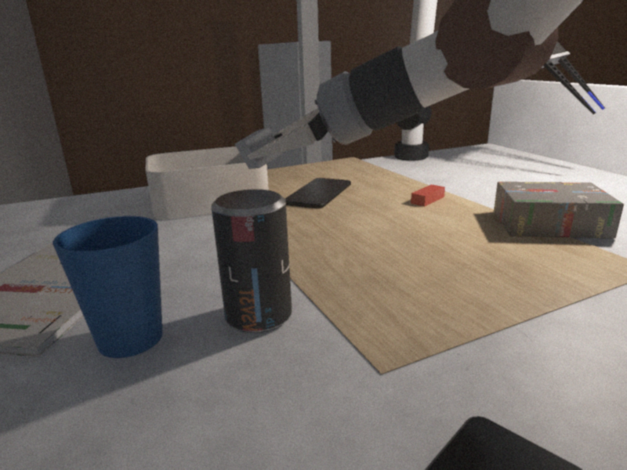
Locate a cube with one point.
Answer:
[254, 146]

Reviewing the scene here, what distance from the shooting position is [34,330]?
1.372 feet

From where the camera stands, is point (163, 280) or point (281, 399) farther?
point (163, 280)

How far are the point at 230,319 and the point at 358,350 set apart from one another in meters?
0.123

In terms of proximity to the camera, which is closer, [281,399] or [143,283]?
[281,399]

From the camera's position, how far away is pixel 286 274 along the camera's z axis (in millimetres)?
416

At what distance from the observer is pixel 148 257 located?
37.2 cm

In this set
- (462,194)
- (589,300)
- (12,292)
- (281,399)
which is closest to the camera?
(281,399)

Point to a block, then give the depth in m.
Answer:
(427, 195), 0.727 m

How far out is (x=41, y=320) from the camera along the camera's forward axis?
434 millimetres

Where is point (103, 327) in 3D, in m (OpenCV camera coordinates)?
(-0.174, 0.076, 0.375)

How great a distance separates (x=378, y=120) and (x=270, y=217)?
0.414 ft

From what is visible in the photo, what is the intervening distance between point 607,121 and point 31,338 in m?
1.002

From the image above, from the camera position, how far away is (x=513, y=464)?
0.272 meters

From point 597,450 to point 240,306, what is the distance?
28.4cm

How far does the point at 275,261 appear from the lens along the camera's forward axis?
398 mm

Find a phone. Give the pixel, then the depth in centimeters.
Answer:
[317,193], 78.9 centimeters

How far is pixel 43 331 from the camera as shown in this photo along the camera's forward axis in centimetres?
41.7

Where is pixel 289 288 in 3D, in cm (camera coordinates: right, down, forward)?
(-2.3, 5.1, 42.8)

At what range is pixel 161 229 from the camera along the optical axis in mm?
677

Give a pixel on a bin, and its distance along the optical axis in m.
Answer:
[197,182], 0.705 m
